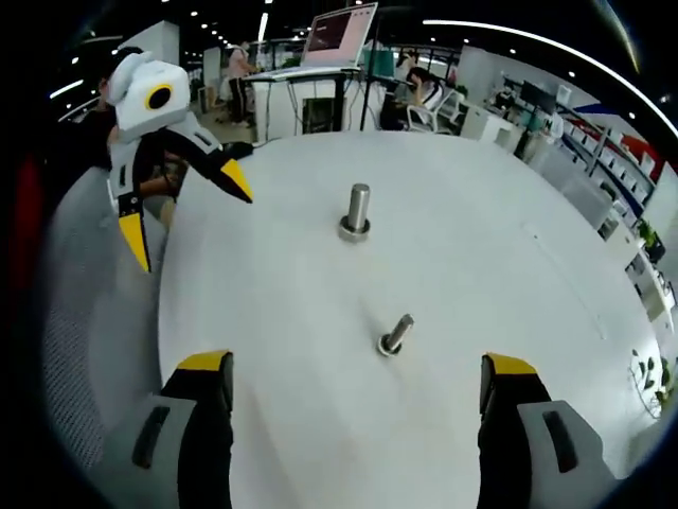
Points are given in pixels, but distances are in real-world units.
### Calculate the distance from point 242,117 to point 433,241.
136.4 inches

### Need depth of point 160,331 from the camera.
6.4 inches

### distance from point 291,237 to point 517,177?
27.3 inches

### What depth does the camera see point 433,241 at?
10.9 inches

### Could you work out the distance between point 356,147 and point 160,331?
19.0 inches

